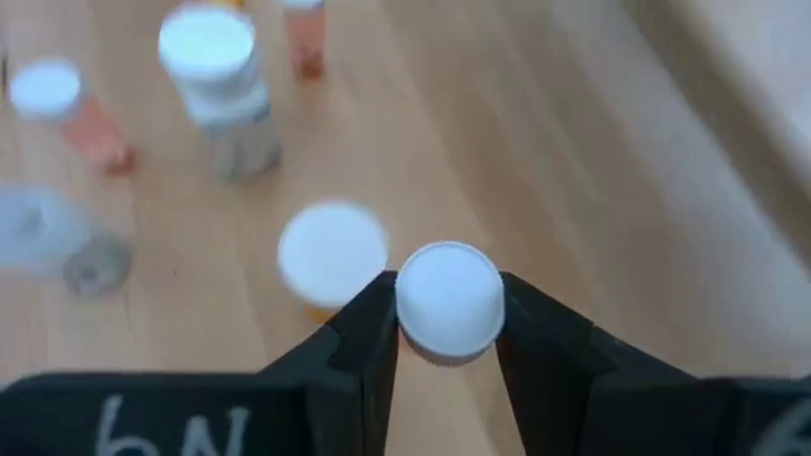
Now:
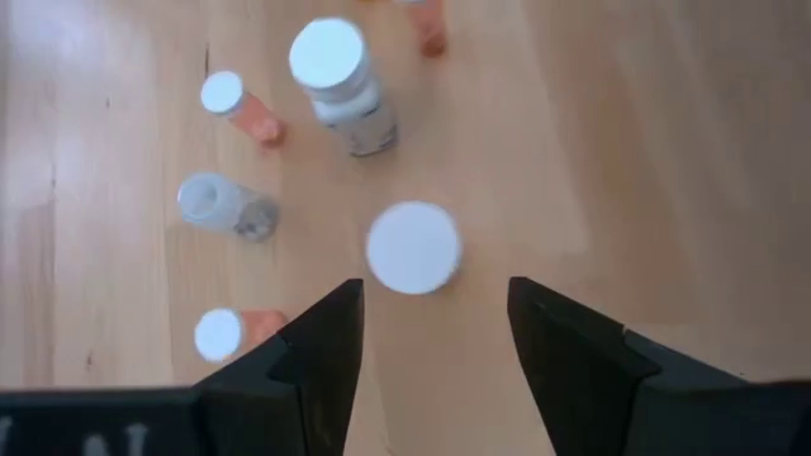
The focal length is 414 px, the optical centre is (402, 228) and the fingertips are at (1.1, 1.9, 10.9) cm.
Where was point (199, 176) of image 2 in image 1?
[13, 194]
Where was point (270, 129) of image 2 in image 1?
[114, 151]
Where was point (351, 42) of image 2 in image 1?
[237, 33]
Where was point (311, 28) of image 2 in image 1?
[185, 16]
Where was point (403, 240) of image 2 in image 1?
[322, 244]
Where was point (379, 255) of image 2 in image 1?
[296, 264]
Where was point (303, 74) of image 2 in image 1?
[179, 62]
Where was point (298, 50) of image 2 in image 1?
[170, 36]
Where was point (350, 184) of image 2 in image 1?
[229, 210]
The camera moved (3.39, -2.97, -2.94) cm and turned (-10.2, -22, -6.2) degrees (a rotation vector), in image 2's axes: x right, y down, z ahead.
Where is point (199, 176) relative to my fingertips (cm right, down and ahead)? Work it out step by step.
In image 1: (13, 194)
Lens distortion: small
Corrected for the turn = (13, 194) rotated by (10.2, 22, 6.2) degrees = (242, 107)
Disparity in y = 107 - 176 = -69 px
Pixels from centre = 107 - 228 = -121 px
Depth = (focal length · move down - pixels from centre · move ahead) / disparity = (414 · (-2.97) - (-121) · (-2.94)) / (-69) = (-1229.58 - 355.74) / (-69) = -1585.32 / (-69) = 23.0 cm
Right of the camera = (x - centre x) · depth / focal length = (199 - 402) · 23.0 / 414 = -11.3 cm
Down from the camera = (y - centre y) · depth / focal length = (176 - 228) · 23.0 / 414 = -2.9 cm
From the fingertips = (right, down, depth) - fingertips = (-11.3, -2.9, 23.0) - (1.1, 1.9, 10.9) = (-12.4, -4.8, 12.1) cm
Would closing now pinch that exact spot? no
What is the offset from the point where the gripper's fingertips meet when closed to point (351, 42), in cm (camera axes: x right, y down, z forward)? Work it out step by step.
In image 1: (237, 33)
Lens distortion: small
Corrected for the turn = (237, 33) rotated by (10.2, 22, 6.2) degrees = (422, -58)
Disparity in y = -58 - 42 = -100 px
Pixels from centre = -58 - 228 = -286 px
Depth = (focal length · move down - pixels from centre · move ahead) / disparity = (414 · (-2.97) - (-286) · (-2.94)) / (-100) = (-1229.58 - 840.84) / (-100) = -2070.42 / (-100) = 20.7 cm
Right of the camera = (x - centre x) · depth / focal length = (351 - 402) · 20.7 / 414 = -2.6 cm
Down from the camera = (y - centre y) · depth / focal length = (42 - 228) · 20.7 / 414 = -9.3 cm
From the fingertips = (right, down, depth) - fingertips = (-2.6, -9.3, 20.7) - (1.1, 1.9, 10.9) = (-3.7, -11.2, 9.8) cm
Would closing now pinch that exact spot? no
